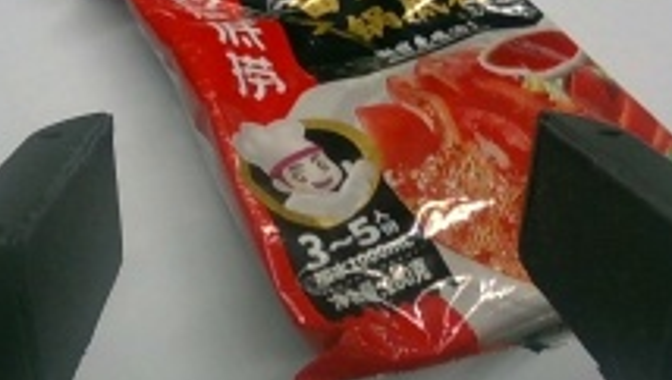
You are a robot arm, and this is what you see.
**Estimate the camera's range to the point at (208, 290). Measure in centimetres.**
18.4 cm

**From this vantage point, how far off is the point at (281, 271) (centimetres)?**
16.5 cm

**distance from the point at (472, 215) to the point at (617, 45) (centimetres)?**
16.5 cm

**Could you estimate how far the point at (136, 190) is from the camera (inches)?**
7.9 in

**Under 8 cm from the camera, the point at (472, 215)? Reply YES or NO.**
NO

